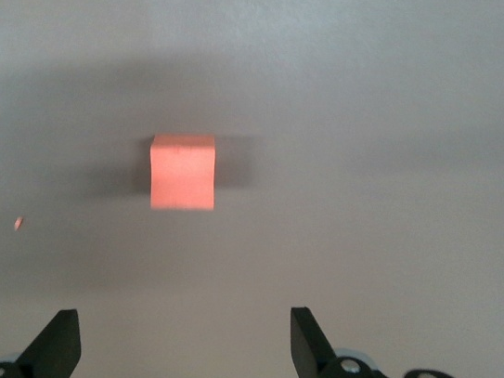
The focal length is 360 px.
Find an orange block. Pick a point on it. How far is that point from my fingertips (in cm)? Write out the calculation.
Where the fingertips would meet: at (185, 314), depth ≈ 16.4 cm
Orange block: at (183, 159), depth ≈ 33.6 cm
Ahead = object depth - fingertip depth = 33.6 - 16.4 = 17.2 cm
Right of the fingertips ≈ -1.3 cm
Down from the fingertips ≈ -8.2 cm
Total distance = √(ahead² + right² + down²) = √(17.2² + (-1.3)² + (-8.2)²) = 19.1 cm
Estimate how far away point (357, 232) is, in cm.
42.3
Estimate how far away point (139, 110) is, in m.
0.38
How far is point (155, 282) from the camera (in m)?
0.45
